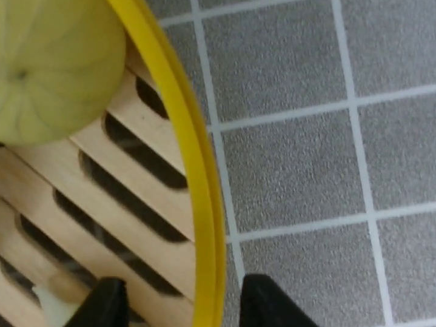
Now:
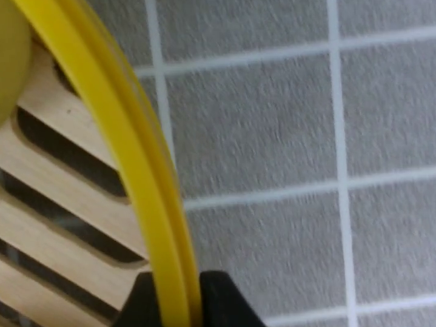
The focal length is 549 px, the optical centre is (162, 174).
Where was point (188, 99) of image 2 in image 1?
[238, 149]
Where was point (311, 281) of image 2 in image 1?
[351, 302]
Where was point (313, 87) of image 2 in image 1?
[338, 136]
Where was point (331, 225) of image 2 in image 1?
[364, 251]
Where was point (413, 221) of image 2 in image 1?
[434, 246]
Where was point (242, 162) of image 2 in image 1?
[285, 198]
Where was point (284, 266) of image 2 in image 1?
[326, 288]
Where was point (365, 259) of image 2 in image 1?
[396, 281]
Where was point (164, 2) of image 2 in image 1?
[216, 76]
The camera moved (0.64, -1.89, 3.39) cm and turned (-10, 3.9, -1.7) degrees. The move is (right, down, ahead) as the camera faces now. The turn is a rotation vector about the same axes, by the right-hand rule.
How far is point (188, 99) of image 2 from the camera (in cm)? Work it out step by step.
Same point in image 1: (238, 149)
Lens distortion: small
With the camera's turn undone = (238, 149) rotated by (10, -3.9, 1.7) degrees = (204, 54)
Shift in y = 54 - 99 = -45 px
Pixels from centre = 54 - 174 = -120 px
Depth = (focal length * move down - pixels from centre * move ahead) / shift = (549 * (-1.89) - (-120) * 3.39) / (-45) = (-1037.61 - (-406.8)) / (-45) = -630.81 / (-45) = 14.0 cm
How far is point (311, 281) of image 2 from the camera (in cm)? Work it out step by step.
Same point in image 1: (351, 302)
Lens distortion: small
With the camera's turn undone = (351, 302) rotated by (10, -3.9, 1.7) degrees = (304, 207)
Shift in y = 207 - 281 = -74 px
Pixels from centre = 207 - 174 = 33 px
Depth = (focal length * move down - pixels from centre * move ahead) / shift = (549 * (-1.89) - 33 * 3.39) / (-74) = (-1037.61 - 111.87) / (-74) = -1149.48 / (-74) = 15.5 cm
